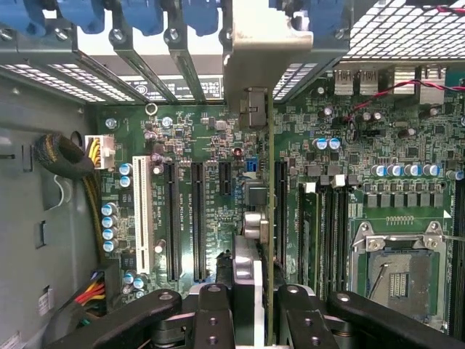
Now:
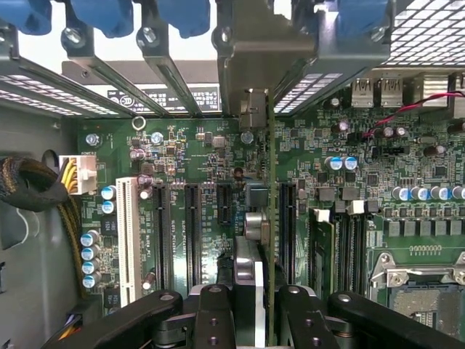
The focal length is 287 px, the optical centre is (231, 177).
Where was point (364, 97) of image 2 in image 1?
[345, 86]
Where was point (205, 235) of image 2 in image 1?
[209, 207]
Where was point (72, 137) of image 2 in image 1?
[93, 121]
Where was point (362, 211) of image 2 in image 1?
[343, 184]
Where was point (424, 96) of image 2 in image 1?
[394, 85]
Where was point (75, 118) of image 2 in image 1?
[95, 105]
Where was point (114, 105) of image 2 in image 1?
[133, 92]
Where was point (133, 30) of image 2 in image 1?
[163, 30]
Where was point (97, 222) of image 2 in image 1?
[115, 196]
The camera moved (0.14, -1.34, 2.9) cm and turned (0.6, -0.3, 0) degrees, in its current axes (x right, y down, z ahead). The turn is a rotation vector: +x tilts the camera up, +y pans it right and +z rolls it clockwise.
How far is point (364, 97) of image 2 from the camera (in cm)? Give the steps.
Match in image 1: (345, 86)
Lens distortion: small
With the camera's turn undone = (345, 86) rotated by (-0.6, 0.3, 0) degrees = (346, 89)
Shift in x = 346 - 364 = -18 px
Pixels from centre = 346 - 231 = 115 px
Depth = (focal length * move right - pixels from centre * move ahead) / shift = (287 * 0.14 - 115 * 2.9) / (-18) = (40.18 - 333.5) / (-18) = -293.32 / (-18) = 16.3 cm
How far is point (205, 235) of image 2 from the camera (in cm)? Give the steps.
Match in image 1: (209, 207)
Lens distortion: small
With the camera's turn undone = (209, 207) rotated by (-0.6, 0.3, 0) degrees = (210, 210)
Shift in y = 210 - 235 = -25 px
Pixels from centre = 210 - 177 = 33 px
Depth = (focal length * move down - pixels from centre * move ahead) / shift = (287 * (-1.34) - 33 * 2.9) / (-25) = (-384.58 - 95.7) / (-25) = -480.28 / (-25) = 19.2 cm
